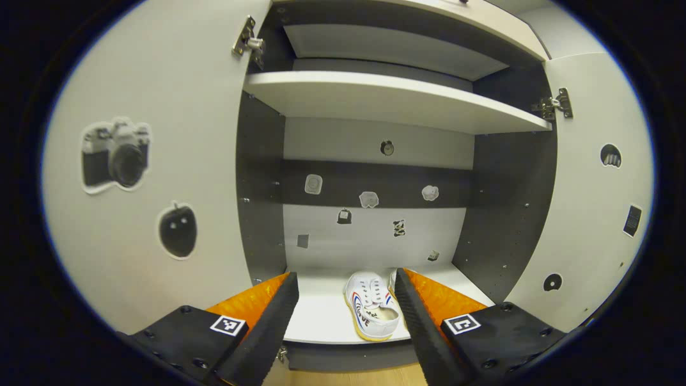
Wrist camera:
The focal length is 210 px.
Q1. What's the camera depth reading for the point at (272, 210)? Give it in cm. Tell me briefly.
A1. 39.5 centimetres or so.

Q2. Tell me the distance from the viewpoint to the point at (343, 187). Give it in cm. Tell me briefly.
A2. Somewhere near 48.5 centimetres.

Q3. Okay, the point at (254, 118) versus the point at (502, 155): which one's closer to the camera? Tell me briefly.
A3. The point at (254, 118), it seems.

Q4. Along the viewing direction, how far away is the point at (224, 152)? Give it in cm. Tell me briefly.
A4. Roughly 18.6 centimetres.

Q5. Distance of the point at (454, 235) from the lens? Give it in cm. Tell me briefly.
A5. About 52.5 centimetres.

Q6. What is the distance between the camera and the point at (289, 174)? Give it in cm. Tell me briefly.
A6. Looks like 47.4 centimetres.

